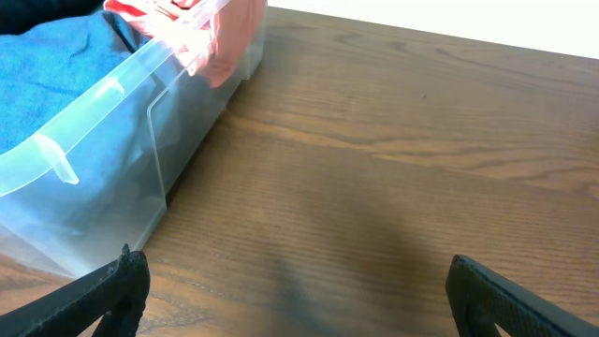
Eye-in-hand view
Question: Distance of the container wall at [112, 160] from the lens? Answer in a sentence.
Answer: From the lens, the container wall at [112, 160] is about 163 mm away.

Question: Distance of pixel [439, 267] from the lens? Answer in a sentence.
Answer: From the lens, pixel [439, 267] is about 241 mm away.

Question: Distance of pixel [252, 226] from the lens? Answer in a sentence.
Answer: From the lens, pixel [252, 226] is about 251 mm away.

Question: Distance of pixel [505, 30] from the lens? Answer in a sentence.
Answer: From the lens, pixel [505, 30] is about 531 mm away.

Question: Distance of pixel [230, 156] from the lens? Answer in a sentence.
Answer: From the lens, pixel [230, 156] is about 299 mm away.

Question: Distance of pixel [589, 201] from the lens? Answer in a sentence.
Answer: From the lens, pixel [589, 201] is about 302 mm away.

